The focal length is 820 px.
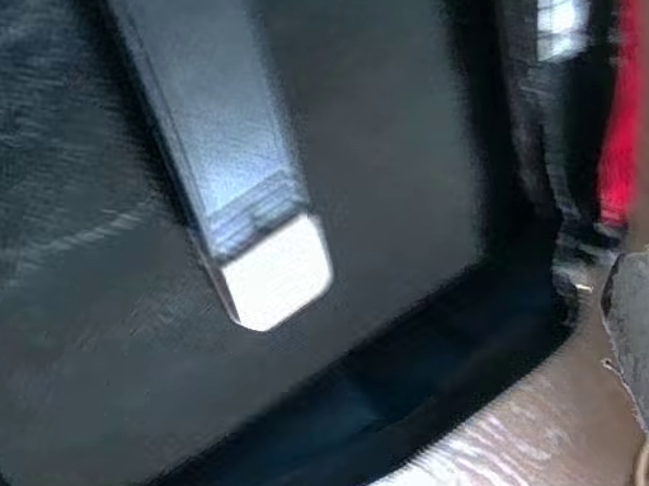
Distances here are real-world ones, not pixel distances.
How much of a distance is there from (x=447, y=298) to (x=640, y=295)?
130 mm

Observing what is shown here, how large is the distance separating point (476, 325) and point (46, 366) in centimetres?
12.9

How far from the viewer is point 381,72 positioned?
201mm

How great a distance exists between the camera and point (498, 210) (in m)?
0.244

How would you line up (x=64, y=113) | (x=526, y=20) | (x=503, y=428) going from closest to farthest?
(x=64, y=113) → (x=526, y=20) → (x=503, y=428)

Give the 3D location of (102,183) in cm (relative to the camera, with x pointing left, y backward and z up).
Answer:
(4.7, -16.9, 1.2)

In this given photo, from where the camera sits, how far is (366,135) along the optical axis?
0.673ft

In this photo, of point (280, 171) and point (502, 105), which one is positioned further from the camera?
point (502, 105)

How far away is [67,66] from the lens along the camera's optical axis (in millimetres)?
156

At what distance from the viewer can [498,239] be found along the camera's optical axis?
249 millimetres

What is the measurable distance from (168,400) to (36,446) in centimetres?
3.5

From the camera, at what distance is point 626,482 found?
0.676 m

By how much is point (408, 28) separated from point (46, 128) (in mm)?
89

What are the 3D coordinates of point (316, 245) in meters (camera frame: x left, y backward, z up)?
(0.002, -0.197, -0.001)

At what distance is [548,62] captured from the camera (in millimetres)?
217

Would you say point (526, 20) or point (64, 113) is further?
point (526, 20)

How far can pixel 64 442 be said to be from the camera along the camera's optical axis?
7.45 inches

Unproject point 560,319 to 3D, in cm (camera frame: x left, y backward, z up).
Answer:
(-7.0, -25.5, -2.4)

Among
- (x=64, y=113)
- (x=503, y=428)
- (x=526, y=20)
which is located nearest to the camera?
(x=64, y=113)

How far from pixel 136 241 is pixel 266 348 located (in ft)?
0.170

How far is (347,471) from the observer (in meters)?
0.227

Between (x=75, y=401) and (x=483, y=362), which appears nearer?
(x=75, y=401)

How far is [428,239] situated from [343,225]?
0.101 feet
